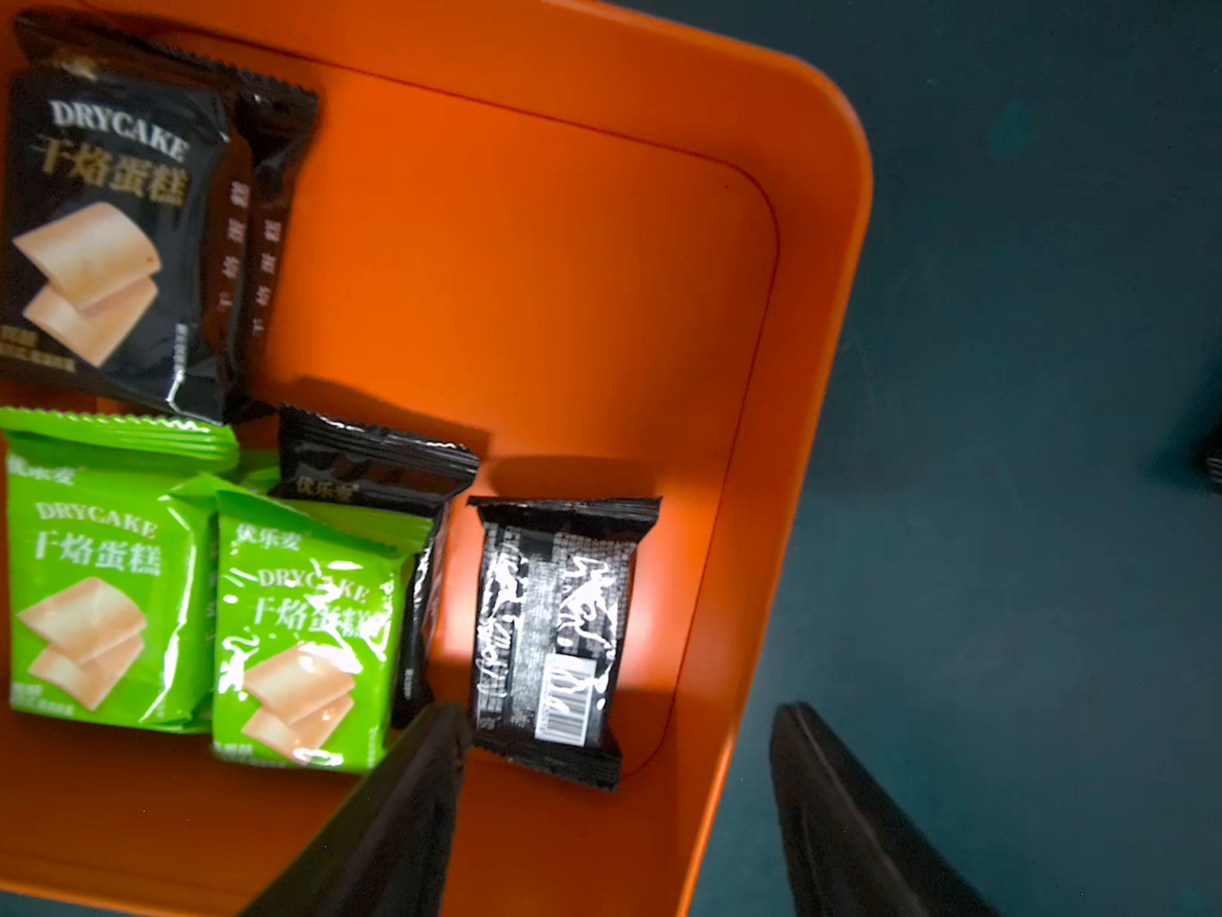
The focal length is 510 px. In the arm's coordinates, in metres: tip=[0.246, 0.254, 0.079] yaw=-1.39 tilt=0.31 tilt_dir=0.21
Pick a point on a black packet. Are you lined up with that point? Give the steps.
Black packet: pixel (557, 568)
Going straight down, the gripper lands at: (600, 611)
Error right in the picture ≈ -0.012 m
Error up in the picture ≈ 0.012 m
Picture right, in the arm's axes = (cos(yaw), sin(yaw)) = (cos(-1.39), sin(-1.39)) = (0.180, -0.984)
Picture up, in the arm's axes = (-sin(yaw), cos(yaw)) = (0.984, 0.180)
Move = error right · picture right + error up · picture up = -0.012 · (0.180, -0.984) + 0.012 · (0.984, 0.180) = (0.010, 0.014) m
Target = tip + move = (0.246, 0.254) + (0.010, 0.014) = (0.256, 0.268) m
Distance to move = √(0.010² + 0.014²) = 0.017 m
Lined up (within 0.02 m)? 0.017 < 0.02, so yes
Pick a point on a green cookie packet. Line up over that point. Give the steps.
Green cookie packet: pixel (114, 485)
Going straight down, the gripper lands at: (600, 611)
Error right in the picture ≈ -0.118 m
Error up in the picture ≈ 0.038 m
Picture right, in the arm's axes = (cos(yaw), sin(yaw)) = (cos(-1.39), sin(-1.39)) = (0.180, -0.984)
Picture up, in the arm's axes = (-sin(yaw), cos(yaw)) = (0.984, 0.180)
Move = error right · picture right + error up · picture up = -0.118 · (0.180, -0.984) + 0.038 · (0.984, 0.180) = (0.016, 0.123) m
Target = tip + move = (0.246, 0.254) + (0.016, 0.123) = (0.262, 0.377) m
Distance to move = √(0.016² + 0.123²) = 0.124 m
Lined up before the move (within 0.02 m)? 0.124 ≥ 0.02, so no
